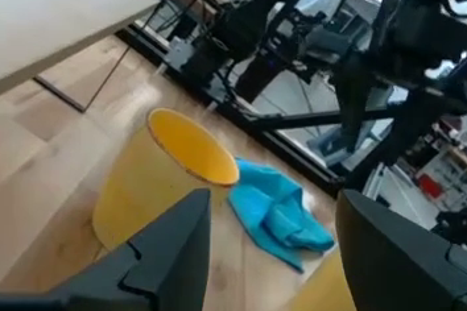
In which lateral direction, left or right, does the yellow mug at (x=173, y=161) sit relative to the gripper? left
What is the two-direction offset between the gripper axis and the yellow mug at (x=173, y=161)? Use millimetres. left 58 millimetres; down 62 millimetres
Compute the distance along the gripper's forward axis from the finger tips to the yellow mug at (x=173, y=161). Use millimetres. 176 millimetres
